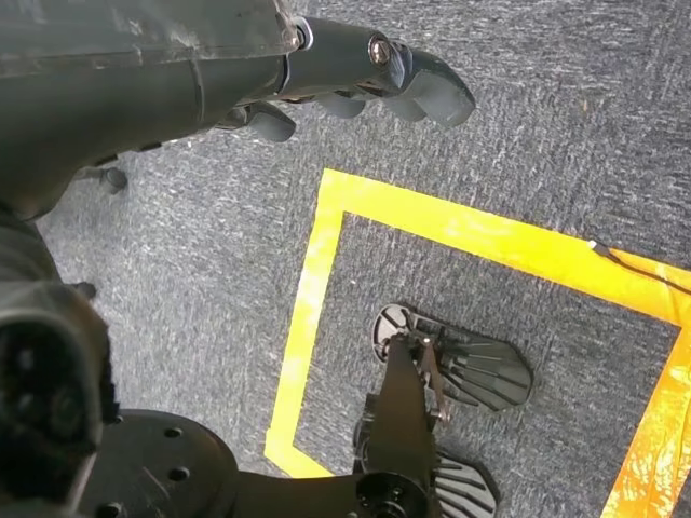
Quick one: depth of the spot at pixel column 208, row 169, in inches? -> 35.9 in
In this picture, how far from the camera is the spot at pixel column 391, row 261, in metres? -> 0.682 m
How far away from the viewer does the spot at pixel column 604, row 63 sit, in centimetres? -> 50.0 cm
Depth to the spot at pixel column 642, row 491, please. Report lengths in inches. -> 20.0 in
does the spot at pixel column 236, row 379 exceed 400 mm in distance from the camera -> yes
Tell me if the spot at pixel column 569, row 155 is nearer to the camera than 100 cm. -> yes
